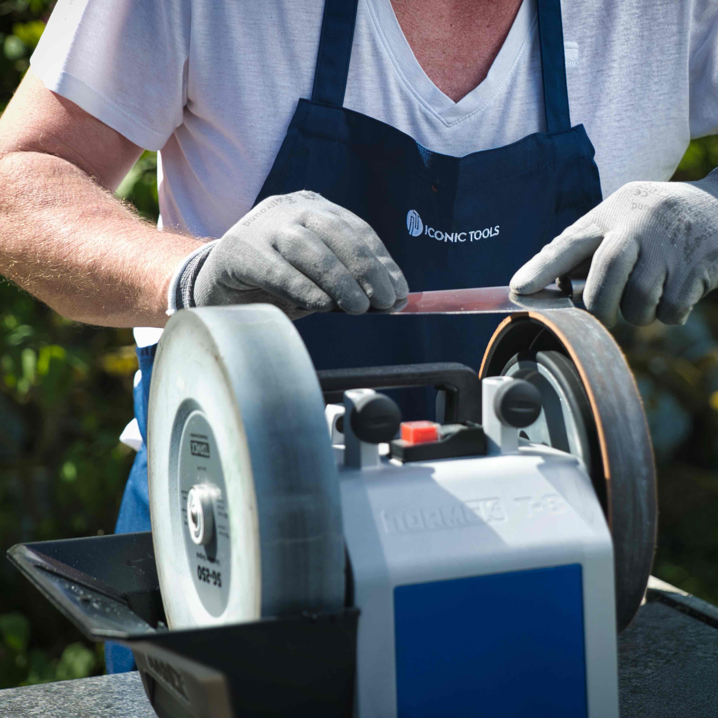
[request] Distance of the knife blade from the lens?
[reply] ~45.7 inches.
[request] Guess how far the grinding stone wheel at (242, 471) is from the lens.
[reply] ~33.9 inches.
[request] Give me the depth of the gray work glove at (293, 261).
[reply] ~43.0 inches.
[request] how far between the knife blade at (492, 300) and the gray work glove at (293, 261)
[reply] ~7.8 inches.
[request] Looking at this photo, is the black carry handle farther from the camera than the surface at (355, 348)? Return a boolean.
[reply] False
